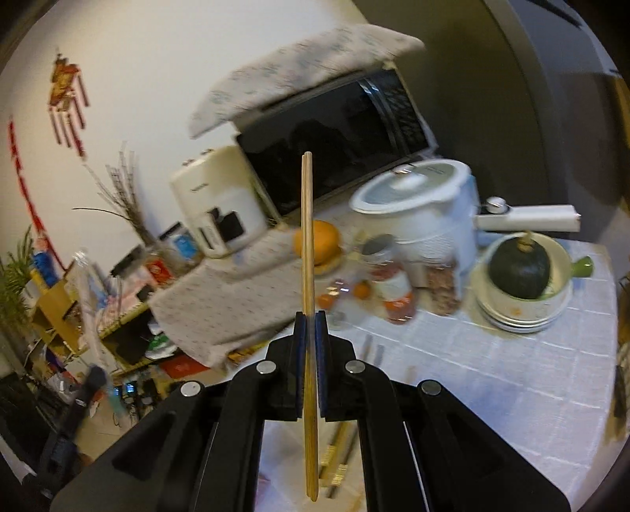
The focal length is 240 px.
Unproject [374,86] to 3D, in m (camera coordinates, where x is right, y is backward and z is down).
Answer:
(0.152, -0.452, -0.415)

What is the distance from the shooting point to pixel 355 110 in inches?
18.98

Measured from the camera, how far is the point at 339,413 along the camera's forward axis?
6.6 cm

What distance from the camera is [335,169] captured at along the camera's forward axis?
546 mm

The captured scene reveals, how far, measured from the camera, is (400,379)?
0.971ft

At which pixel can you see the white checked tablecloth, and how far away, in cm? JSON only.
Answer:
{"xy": [492, 378], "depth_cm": 21.5}

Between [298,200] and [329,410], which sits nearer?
[329,410]

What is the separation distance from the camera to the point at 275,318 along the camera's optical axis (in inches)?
28.30

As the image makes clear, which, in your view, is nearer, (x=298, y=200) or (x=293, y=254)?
(x=298, y=200)

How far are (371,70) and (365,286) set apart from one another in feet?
1.679

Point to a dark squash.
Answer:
[520,272]

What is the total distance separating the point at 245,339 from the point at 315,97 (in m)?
0.724

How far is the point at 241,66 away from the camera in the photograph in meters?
0.410

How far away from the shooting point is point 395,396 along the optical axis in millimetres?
65

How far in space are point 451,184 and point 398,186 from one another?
0.111m

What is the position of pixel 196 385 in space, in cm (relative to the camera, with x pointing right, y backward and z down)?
(-3.8, -6.7, 4.1)

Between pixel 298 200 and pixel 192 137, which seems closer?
pixel 192 137

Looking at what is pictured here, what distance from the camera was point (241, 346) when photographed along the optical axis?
740 mm

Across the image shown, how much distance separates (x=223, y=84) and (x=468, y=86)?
24.59 inches

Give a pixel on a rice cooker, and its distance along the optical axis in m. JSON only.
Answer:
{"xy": [417, 205], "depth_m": 0.316}
